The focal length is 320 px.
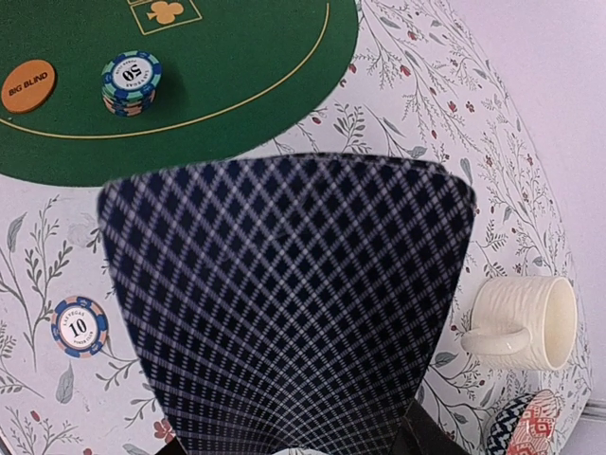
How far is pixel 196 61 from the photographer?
0.227 meters

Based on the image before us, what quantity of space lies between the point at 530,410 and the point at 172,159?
0.456 metres

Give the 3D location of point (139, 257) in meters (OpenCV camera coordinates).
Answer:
(-0.023, 0.005, 0.042)

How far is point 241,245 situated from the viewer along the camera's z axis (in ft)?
0.155

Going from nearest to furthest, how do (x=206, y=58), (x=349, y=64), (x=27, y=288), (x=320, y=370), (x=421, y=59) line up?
(x=320, y=370), (x=27, y=288), (x=206, y=58), (x=349, y=64), (x=421, y=59)

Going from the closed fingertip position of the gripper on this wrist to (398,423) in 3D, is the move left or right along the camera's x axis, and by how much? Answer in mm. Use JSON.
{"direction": "right", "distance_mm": 22}

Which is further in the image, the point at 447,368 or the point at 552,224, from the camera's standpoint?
the point at 552,224

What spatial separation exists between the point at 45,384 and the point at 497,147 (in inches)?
20.45

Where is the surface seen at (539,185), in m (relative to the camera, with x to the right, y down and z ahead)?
(0.354, -0.061, 0.397)

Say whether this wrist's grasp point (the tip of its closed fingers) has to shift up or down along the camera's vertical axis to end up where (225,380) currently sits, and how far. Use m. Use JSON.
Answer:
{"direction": "up", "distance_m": 0.023}

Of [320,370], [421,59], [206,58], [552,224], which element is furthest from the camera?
[552,224]

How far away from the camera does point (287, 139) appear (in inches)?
9.68

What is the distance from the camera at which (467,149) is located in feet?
1.097

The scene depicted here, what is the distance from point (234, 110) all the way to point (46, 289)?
0.187 m

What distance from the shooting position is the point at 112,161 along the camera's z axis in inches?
7.51

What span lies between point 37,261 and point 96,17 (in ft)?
0.677

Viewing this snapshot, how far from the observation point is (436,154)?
1.018ft

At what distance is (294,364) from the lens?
60 mm

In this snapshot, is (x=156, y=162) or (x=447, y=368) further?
(x=447, y=368)

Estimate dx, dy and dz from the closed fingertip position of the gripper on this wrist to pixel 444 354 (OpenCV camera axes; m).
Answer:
(0.130, 0.069, 0.174)

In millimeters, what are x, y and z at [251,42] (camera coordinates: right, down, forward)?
(-47, -161, 250)

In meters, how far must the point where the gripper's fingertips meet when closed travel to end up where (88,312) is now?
0.159

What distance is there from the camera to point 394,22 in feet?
1.104

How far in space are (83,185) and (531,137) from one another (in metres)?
0.572

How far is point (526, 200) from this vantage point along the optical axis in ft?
1.220

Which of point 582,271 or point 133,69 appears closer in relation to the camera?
point 133,69

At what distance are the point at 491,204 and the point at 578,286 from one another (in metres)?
0.294
